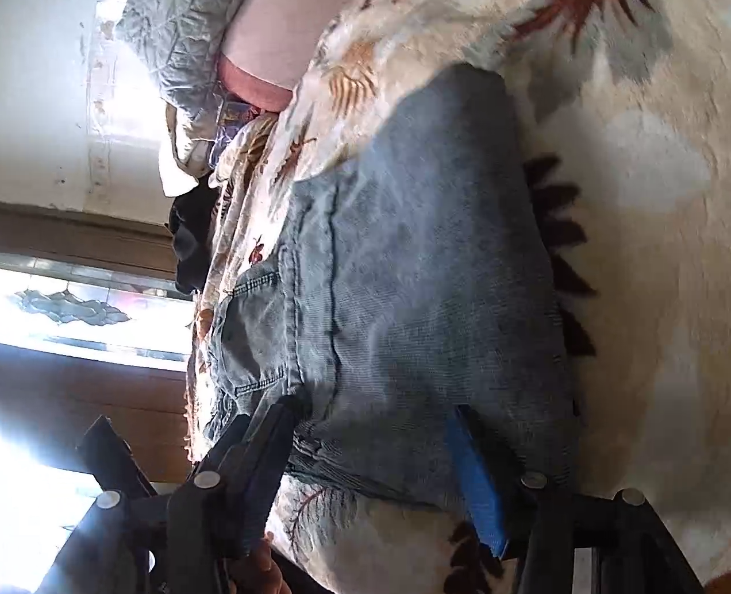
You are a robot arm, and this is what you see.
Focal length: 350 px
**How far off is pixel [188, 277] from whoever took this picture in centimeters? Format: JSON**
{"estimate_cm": 84.8}

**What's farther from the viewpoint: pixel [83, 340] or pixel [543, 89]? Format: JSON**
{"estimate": "pixel [83, 340]"}

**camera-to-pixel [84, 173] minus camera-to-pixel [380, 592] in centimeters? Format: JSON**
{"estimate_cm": 85.7}

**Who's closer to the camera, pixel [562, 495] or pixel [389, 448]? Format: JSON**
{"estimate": "pixel [562, 495]"}

